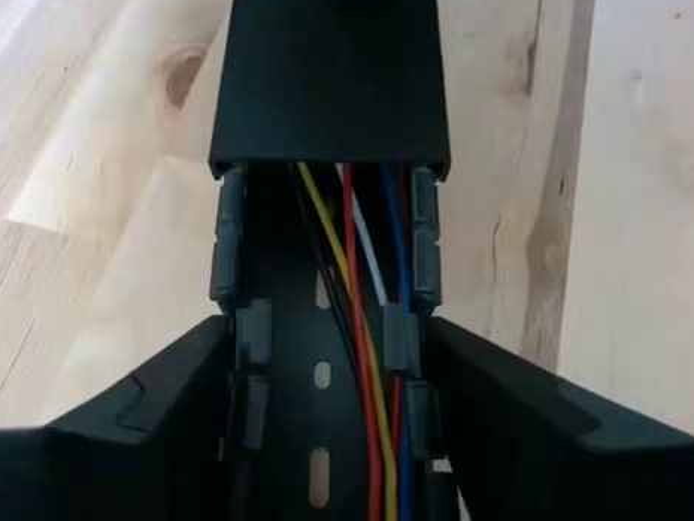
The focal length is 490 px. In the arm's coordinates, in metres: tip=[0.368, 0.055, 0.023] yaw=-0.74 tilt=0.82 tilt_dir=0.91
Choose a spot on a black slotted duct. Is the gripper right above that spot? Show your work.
Black slotted duct: at (293, 375)
Going straight down, the gripper lands at: (332, 340)
Error right in the picture ≈ -0.009 m
Error up in the picture ≈ -0.008 m
Picture right, in the arm's axes = (cos(yaw), sin(yaw)) = (cos(-0.74), sin(-0.74)) = (0.738, -0.674)
Picture up, in the arm's axes = (-sin(yaw), cos(yaw)) = (0.674, 0.738)
Move = error right · picture right + error up · picture up = -0.009 · (0.738, -0.674) + (-0.008) · (0.674, 0.738) = (-0.012, 0.000) m
Target = tip + move = (0.368, 0.055) + (-0.012, 0.000) = (0.356, 0.055) m
Length of the move = √((-0.012)² + 0.000²) = 0.012 m
Lined up (within 0.02 m)? 0.012 < 0.02, so yes
